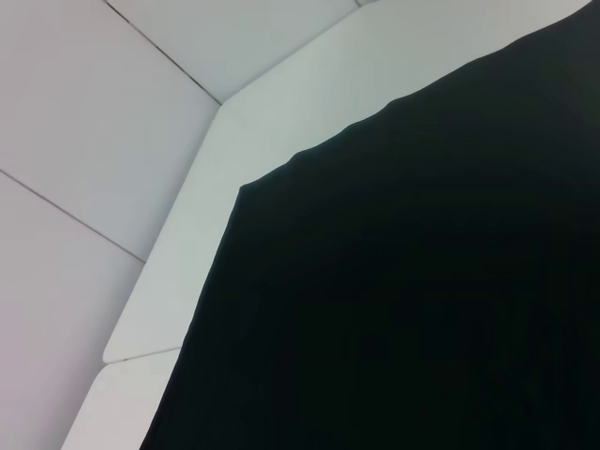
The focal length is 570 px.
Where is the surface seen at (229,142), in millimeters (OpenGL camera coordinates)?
(-140, 153, -1037)

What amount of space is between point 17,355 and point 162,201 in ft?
1.202

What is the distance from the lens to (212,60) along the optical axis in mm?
1112

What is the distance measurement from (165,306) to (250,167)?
0.822 feet

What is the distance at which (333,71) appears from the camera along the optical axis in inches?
34.79

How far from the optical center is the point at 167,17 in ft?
3.432

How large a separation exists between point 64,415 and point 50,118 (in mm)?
467

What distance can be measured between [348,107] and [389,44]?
11.2 centimetres

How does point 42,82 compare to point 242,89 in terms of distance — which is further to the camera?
point 242,89

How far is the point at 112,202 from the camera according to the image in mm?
986

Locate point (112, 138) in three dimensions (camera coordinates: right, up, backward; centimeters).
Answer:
(-34.3, 15.6, -100.9)

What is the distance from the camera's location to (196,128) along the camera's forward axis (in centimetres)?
115.1

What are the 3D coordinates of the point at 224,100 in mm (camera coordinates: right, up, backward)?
(-171, 264, -1191)

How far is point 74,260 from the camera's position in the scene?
915mm

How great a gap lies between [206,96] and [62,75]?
29.9 centimetres

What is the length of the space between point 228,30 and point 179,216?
35.6cm

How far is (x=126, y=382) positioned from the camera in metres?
0.768

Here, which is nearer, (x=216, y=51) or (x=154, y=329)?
(x=154, y=329)

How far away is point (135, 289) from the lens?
94.5cm

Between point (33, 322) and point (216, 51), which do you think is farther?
point (216, 51)

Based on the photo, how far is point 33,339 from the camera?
83.9 centimetres
